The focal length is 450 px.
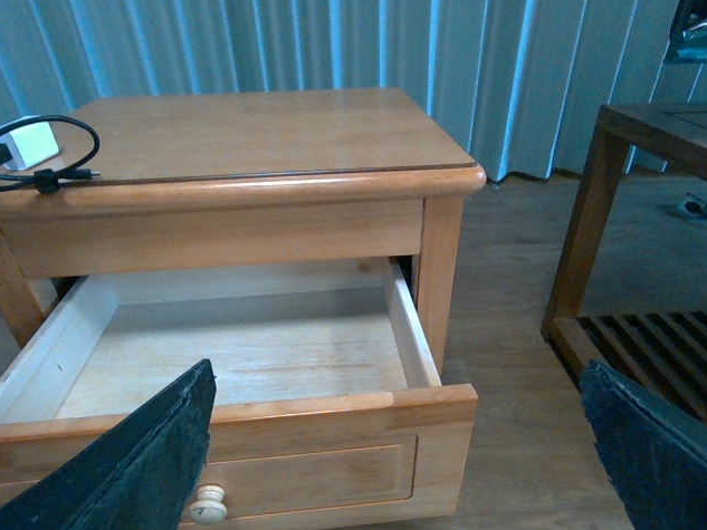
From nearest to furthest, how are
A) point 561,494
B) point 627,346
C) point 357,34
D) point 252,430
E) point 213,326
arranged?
point 252,430 < point 213,326 < point 561,494 < point 627,346 < point 357,34

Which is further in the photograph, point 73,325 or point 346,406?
point 73,325

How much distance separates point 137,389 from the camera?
0.44m

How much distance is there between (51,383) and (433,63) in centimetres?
139.4

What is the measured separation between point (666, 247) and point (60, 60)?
1.83m

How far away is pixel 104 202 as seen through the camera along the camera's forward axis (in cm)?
36.8

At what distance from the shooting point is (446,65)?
4.743 feet

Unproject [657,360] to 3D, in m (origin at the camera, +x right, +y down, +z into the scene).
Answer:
(0.545, 0.173, 0.786)

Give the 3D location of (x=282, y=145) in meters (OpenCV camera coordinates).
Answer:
(-0.073, -0.122, 0.455)

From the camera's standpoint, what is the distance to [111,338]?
0.50 meters

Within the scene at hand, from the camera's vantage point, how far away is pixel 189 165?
1.328 feet

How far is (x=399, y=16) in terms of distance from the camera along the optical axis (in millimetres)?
1356

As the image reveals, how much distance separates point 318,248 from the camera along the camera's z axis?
425mm

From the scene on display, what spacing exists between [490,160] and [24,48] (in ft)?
4.95

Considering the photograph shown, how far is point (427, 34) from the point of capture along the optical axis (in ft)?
4.55

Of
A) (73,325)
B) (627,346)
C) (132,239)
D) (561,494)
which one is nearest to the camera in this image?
(132,239)

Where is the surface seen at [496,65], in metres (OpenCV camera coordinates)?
(0.471, -0.660, 1.465)

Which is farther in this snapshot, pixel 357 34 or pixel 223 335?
pixel 357 34

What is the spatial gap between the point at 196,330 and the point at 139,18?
1181 mm

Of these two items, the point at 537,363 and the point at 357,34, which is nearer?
the point at 537,363

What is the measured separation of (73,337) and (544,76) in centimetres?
155.1

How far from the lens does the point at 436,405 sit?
0.29m

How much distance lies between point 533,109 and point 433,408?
1.52m
